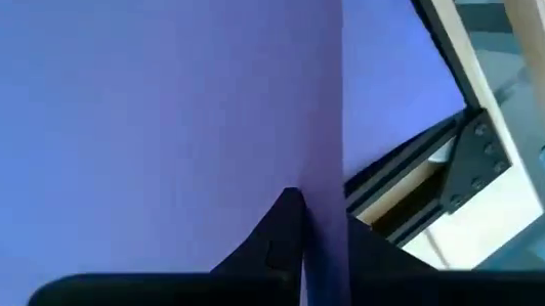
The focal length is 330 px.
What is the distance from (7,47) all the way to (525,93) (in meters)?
0.346

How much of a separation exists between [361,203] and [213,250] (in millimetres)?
110

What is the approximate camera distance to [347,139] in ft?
0.756

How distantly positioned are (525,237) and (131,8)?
1.341ft

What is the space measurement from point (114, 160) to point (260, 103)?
3.70 inches

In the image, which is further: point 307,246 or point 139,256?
point 139,256

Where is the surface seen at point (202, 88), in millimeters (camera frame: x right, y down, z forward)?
(-41, -38, 196)

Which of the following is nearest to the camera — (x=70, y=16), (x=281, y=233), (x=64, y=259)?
(x=281, y=233)

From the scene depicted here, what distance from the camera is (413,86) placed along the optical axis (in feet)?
0.730

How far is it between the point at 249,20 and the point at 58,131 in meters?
0.123

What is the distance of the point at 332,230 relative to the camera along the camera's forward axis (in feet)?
0.243

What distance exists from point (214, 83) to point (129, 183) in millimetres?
82

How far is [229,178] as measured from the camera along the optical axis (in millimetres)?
221

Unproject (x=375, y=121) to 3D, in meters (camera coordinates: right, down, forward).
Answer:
(0.071, -0.022, 0.229)

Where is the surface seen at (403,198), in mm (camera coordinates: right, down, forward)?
(106, 36, 270)

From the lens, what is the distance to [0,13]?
15.9 centimetres

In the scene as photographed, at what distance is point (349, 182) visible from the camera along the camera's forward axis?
0.243 meters

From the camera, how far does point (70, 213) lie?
20.6 cm

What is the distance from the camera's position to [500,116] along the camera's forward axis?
0.264 meters

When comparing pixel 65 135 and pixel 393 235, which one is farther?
pixel 393 235

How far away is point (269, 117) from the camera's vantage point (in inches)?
8.25

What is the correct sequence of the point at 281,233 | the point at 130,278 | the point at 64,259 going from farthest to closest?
1. the point at 64,259
2. the point at 281,233
3. the point at 130,278

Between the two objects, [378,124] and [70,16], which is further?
[378,124]
